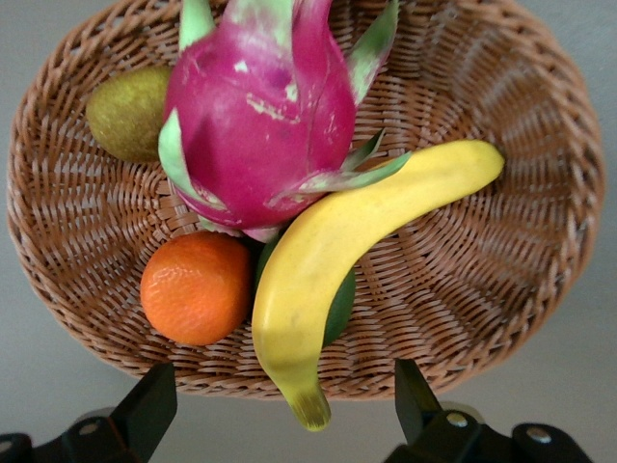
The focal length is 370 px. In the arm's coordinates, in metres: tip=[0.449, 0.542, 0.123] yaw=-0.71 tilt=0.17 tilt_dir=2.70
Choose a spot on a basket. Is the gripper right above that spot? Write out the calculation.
Basket: at (540, 193)
Spot straight below the gripper: (294, 349)
Error right in the image ~ 0.128 m
Error up in the image ~ 0.073 m
Image right, in the arm's axes = (cos(yaw), sin(yaw)) = (cos(-0.71), sin(-0.71)) = (0.758, -0.652)
Image up, in the arm's axes = (-sin(yaw), cos(yaw)) = (0.652, 0.758)
Move = error right * image right + error up * image up = 0.128 * (0.758, -0.652) + 0.073 * (0.652, 0.758) = (0.145, -0.028) m
Goal = tip + move = (0.449, 0.542) + (0.145, -0.028) = (0.594, 0.514) m
Distance to move = sqrt(0.145**2 + (-0.028)**2) = 0.148 m
Lined up (within 0.02 m)? 0.148 >= 0.02, so no
